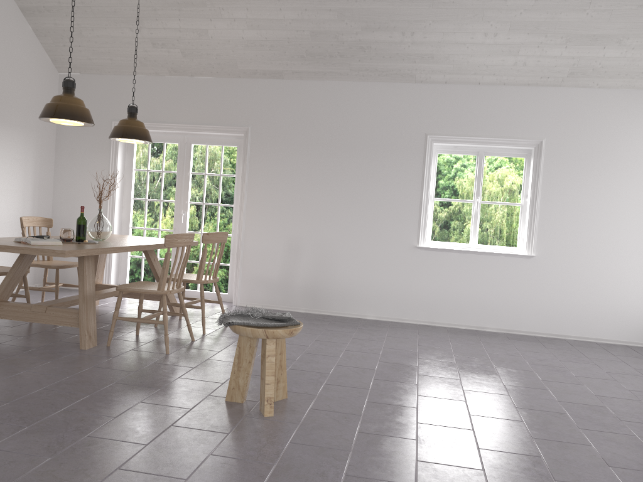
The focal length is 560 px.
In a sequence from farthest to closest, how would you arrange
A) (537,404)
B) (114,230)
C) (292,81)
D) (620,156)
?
(114,230) > (292,81) > (620,156) > (537,404)

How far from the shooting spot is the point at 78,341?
4.32 meters

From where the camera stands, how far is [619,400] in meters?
3.78

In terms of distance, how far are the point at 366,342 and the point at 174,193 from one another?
3.22 m

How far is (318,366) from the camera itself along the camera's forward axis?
409 cm

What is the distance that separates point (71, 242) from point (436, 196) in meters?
3.81

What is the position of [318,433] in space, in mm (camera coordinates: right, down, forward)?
(-14, 978, 2821)

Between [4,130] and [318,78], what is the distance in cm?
347

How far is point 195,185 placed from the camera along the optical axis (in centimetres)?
680

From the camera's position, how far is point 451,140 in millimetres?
6068

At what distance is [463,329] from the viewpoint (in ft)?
19.8

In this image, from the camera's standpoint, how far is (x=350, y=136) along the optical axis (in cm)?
623

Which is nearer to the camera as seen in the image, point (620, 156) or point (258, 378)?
point (258, 378)

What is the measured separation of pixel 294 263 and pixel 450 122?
233 centimetres

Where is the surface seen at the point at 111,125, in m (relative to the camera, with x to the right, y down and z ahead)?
(-2.54, -1.39, 6.73)

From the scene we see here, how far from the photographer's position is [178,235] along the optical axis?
4208mm

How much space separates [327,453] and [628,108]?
5.02m

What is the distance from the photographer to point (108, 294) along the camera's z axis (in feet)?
16.9

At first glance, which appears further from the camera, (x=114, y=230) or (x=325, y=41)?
(x=114, y=230)

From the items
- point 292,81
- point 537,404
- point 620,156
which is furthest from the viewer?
point 292,81

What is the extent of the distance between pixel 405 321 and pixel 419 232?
100 cm

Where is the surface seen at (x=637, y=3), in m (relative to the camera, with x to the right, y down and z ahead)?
(2.81, -2.11, 4.96)

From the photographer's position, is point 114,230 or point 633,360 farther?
point 114,230
